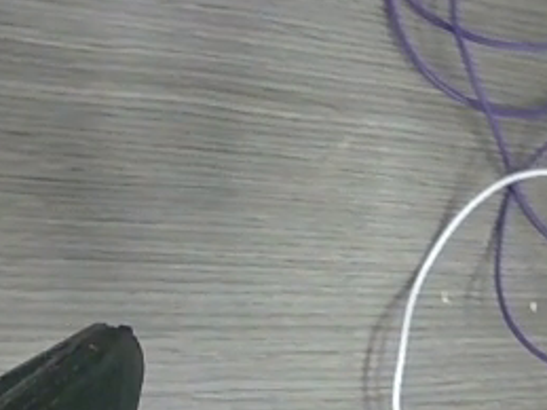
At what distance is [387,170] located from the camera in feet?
0.785

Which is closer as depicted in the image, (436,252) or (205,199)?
(205,199)

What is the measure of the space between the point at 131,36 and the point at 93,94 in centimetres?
1.7

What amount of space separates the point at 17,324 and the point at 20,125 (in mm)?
49

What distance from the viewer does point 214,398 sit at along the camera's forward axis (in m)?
0.235

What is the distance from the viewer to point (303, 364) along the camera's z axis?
0.242 m

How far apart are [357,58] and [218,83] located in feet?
0.130

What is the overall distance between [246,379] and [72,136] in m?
0.082

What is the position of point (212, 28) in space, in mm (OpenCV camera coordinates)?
(-15, -45, 218)

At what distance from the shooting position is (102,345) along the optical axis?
0.444 ft

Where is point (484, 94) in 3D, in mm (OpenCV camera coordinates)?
(58, -30, 222)

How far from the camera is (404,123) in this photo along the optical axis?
0.238 meters

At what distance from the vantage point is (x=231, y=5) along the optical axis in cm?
21.8

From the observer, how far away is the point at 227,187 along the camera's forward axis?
22.6cm

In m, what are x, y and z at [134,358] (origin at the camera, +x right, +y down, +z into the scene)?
(-0.024, 0.027, 0.152)

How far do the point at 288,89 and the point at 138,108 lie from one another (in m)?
0.040

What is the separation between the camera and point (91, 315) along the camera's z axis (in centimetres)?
22.1

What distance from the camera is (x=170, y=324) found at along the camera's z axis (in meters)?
0.228
